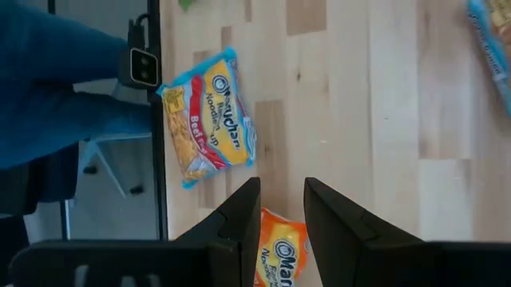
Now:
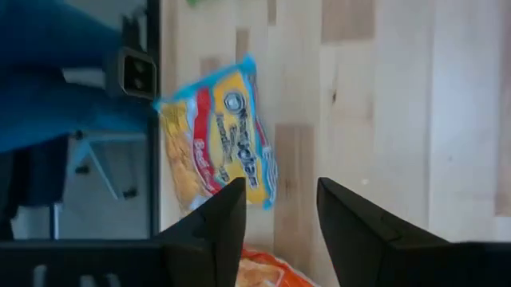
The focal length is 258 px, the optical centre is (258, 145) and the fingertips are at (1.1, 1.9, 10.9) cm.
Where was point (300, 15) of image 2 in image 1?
[270, 13]
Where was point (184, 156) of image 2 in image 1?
[183, 129]
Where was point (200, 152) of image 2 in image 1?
[195, 124]
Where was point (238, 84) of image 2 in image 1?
[223, 69]
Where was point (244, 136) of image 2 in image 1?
[228, 108]
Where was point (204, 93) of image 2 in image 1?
[196, 78]
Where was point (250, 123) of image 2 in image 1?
[232, 99]
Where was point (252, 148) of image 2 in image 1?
[235, 118]
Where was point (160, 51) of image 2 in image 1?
[160, 47]
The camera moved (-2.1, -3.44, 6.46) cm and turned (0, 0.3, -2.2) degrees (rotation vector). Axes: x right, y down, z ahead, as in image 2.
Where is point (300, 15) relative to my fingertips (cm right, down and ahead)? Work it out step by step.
In image 1: (270, 13)
Lens distortion: small
With the camera's turn undone = (270, 13) rotated by (0, -0.3, 2.2) degrees = (274, 14)
Parallax in x = 274 - 300 = -26 px
Pixels from centre = 274 - 258 = 16 px
Depth = (focal length · move right - pixels from centre · move ahead) / parallax = (258 · (-2.1) - 16 · 6.46) / (-26) = (-541.8 - 103.36) / (-26) = -645.16 / (-26) = 24.8 cm
Right of the camera = (x - centre x) · depth / focal length = (300 - 258) · 24.8 / 258 = 4.0 cm
Down from the camera = (y - centre y) · depth / focal length = (15 - 145) · 24.8 / 258 = -12.5 cm
Offset = (right, down, depth) - fingertips = (4.0, -12.5, 24.8) - (1.1, 1.9, 10.9) = (2.9, -14.4, 13.9) cm
Between the fingers? no
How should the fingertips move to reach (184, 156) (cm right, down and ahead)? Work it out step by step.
In image 1: (183, 129)
Lens distortion: small
With the camera's turn undone = (183, 129) rotated by (0, -0.3, 2.2) degrees = (182, 126)
Parallax in y = 126 - 156 = -30 px
Pixels from centre = 126 - 145 = -19 px
Depth = (focal length · move down - pixels from centre · move ahead) / parallax = (258 · (-3.44) - (-19) · 6.46) / (-30) = (-887.52 - (-122.74)) / (-30) = -764.78 / (-30) = 25.5 cm
Right of the camera = (x - centre x) · depth / focal length = (184 - 258) · 25.5 / 258 = -7.3 cm
Down from the camera = (y - centre y) · depth / focal length = (156 - 145) · 25.5 / 258 = 1.1 cm
Offset = (right, down, depth) - fingertips = (-7.3, 1.1, 25.5) - (1.1, 1.9, 10.9) = (-8.4, -0.8, 14.6) cm
Between the fingers? no
